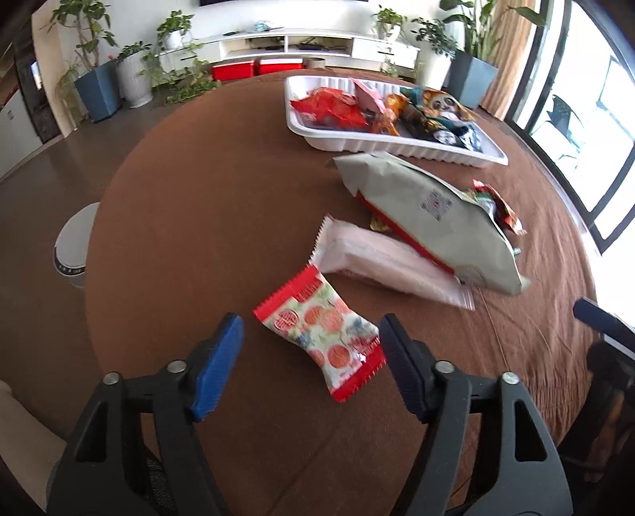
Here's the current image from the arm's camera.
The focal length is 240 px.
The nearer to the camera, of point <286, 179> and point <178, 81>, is point <286, 179>.
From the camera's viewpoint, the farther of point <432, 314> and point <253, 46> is point <253, 46>.
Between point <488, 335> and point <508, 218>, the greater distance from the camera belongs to point <508, 218>.
